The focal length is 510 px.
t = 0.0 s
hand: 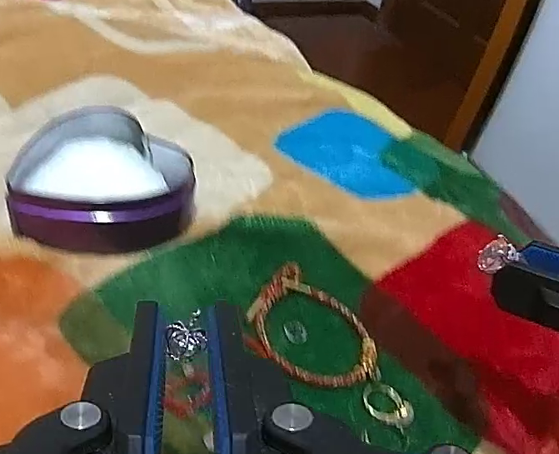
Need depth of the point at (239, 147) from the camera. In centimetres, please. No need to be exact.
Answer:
35 cm
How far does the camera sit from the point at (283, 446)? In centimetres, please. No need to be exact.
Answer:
8 cm
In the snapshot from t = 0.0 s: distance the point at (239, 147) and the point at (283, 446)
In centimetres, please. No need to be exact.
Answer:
28 cm
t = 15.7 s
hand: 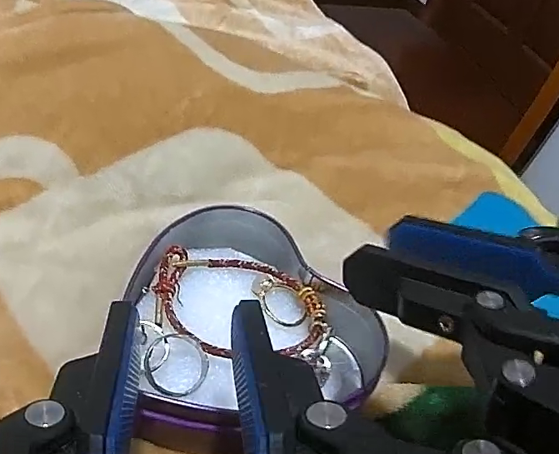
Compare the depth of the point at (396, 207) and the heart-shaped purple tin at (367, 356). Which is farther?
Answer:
the point at (396, 207)
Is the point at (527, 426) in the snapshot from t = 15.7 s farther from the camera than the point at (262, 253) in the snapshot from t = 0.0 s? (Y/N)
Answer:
N
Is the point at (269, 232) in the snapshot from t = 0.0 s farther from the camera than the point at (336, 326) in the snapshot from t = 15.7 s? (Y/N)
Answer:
Y
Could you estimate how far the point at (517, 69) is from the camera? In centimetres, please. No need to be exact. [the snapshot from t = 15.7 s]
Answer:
177 cm
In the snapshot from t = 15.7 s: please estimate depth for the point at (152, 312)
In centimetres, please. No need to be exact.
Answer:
18 cm
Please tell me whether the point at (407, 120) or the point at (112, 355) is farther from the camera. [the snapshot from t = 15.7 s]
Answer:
the point at (407, 120)
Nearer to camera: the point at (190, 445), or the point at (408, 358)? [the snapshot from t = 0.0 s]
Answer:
the point at (190, 445)
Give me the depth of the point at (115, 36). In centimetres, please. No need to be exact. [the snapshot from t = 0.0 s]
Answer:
40 cm
